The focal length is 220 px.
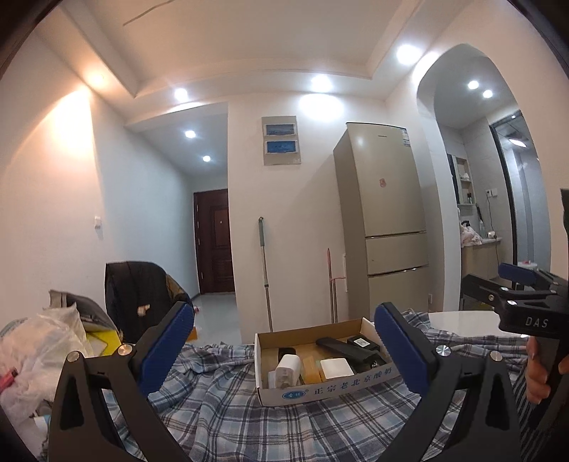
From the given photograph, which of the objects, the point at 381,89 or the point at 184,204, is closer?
the point at 381,89

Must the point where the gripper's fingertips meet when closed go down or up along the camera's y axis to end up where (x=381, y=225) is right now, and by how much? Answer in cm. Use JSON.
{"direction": "up", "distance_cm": 12.9}

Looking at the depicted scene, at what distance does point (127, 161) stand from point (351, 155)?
2.343 meters

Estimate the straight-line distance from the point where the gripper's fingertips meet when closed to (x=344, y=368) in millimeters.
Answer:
251

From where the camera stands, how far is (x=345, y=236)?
5.792 ft

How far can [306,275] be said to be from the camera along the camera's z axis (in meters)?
1.785

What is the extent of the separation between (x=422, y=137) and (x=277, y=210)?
4.866 ft

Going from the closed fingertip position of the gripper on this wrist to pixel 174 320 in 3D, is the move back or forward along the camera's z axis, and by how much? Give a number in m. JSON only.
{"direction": "back", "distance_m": 0.043}

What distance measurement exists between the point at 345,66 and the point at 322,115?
600mm

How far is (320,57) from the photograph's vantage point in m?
1.489

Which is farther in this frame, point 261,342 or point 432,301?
point 432,301

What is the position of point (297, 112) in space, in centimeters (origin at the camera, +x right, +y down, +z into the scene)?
(12.3, -122.7, 184.5)

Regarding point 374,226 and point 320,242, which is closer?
point 374,226

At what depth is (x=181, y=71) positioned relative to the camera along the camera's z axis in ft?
4.648

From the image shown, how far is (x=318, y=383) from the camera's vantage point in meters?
0.247

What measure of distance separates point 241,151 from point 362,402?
6.377ft

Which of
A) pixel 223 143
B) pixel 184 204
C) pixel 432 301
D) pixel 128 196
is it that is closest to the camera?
pixel 432 301

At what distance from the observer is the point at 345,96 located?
1.886 metres

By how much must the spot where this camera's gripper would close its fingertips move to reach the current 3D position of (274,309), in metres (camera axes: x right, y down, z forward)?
(-0.085, 0.540, 1.623)

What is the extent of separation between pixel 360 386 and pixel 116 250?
234.3cm

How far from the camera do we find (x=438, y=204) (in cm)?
146.8

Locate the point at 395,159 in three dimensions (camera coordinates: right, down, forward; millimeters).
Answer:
(807, -581, 1357)

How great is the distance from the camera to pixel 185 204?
3.933m

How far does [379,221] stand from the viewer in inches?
52.96

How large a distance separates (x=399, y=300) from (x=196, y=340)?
6.526ft

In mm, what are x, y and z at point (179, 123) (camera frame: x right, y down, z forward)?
(-1261, -1396, 2133)

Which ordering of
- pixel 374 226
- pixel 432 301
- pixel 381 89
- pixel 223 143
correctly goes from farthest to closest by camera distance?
pixel 223 143 > pixel 381 89 > pixel 432 301 > pixel 374 226
